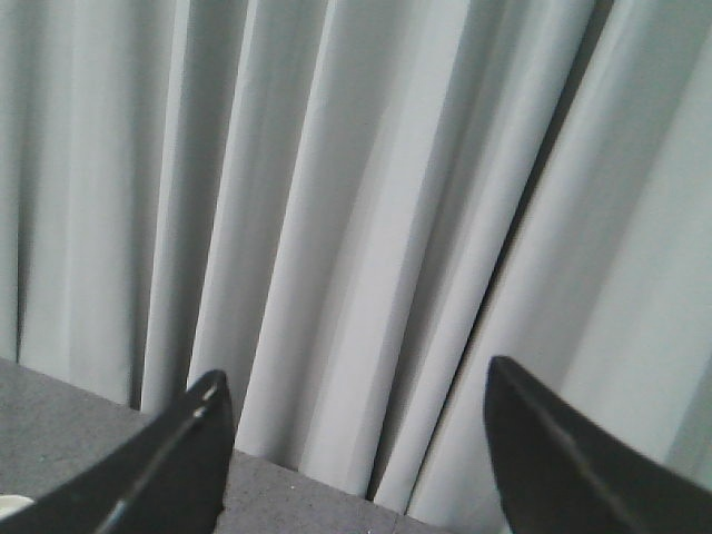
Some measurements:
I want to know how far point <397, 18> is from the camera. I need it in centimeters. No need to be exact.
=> Roughly 58 cm.
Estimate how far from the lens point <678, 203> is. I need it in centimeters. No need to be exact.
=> About 55 cm.
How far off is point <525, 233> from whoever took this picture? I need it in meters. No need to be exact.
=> Looks like 0.59 m.
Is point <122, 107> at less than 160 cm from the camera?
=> Yep
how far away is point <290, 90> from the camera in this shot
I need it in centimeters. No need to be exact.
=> Depth: 64 cm.
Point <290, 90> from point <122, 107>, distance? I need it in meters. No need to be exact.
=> Close to 0.21 m.
